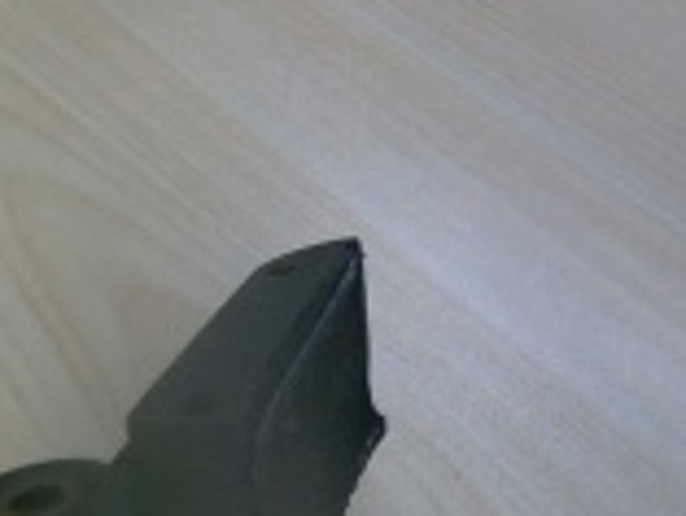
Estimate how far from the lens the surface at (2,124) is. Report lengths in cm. About 21.3 centimeters
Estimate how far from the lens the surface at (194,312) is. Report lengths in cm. About 17.1 centimeters
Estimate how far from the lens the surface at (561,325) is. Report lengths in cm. About 14.7 centimeters
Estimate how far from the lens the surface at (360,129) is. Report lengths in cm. About 18.3 centimeters
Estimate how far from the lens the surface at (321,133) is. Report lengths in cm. About 18.5 centimeters
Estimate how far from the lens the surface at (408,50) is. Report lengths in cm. About 19.1 centimeters
